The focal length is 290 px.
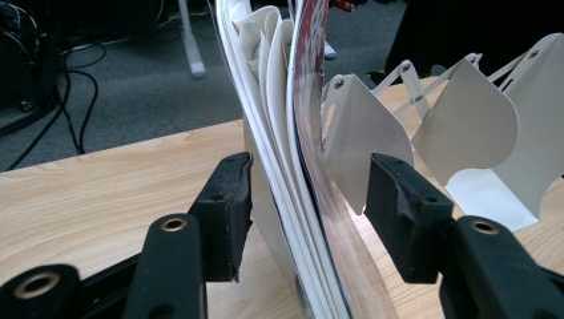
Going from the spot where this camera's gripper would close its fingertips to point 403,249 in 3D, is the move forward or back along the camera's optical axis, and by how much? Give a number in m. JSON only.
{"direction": "back", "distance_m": 0.035}

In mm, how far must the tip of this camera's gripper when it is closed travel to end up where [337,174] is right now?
228

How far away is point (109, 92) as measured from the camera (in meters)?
1.34

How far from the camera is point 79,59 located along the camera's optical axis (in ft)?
4.82

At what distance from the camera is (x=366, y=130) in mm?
257

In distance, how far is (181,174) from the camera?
1.168ft

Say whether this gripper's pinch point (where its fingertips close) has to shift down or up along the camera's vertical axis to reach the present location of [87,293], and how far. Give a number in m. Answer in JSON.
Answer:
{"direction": "down", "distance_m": 0.019}

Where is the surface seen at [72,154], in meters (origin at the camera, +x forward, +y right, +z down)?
(1.112, -0.815, -0.021)

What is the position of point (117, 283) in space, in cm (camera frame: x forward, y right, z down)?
(6.2, -3.6, 2.7)

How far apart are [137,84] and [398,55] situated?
51.06 inches

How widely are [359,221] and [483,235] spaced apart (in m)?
0.28

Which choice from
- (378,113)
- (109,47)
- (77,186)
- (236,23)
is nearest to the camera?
(236,23)

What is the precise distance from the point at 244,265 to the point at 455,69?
298mm

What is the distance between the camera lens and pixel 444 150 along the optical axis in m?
0.34

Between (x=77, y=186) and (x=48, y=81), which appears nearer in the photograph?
(x=77, y=186)

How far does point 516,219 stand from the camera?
352mm

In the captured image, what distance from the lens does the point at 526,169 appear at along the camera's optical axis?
1.162 feet

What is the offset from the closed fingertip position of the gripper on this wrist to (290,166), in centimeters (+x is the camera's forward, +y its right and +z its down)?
(-2.9, -0.7, -0.5)

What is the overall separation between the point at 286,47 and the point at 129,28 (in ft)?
5.20

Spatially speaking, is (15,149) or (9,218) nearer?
(9,218)

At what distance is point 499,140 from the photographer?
27.1 cm

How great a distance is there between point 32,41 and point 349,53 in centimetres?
158.0

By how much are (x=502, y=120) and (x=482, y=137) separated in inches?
1.10

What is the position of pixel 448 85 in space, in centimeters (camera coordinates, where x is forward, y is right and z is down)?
(31.1, 18.0, -8.1)

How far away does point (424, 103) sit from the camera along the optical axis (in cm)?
33.1

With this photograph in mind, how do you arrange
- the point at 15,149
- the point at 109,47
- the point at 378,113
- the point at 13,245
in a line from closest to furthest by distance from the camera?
the point at 378,113 → the point at 13,245 → the point at 15,149 → the point at 109,47
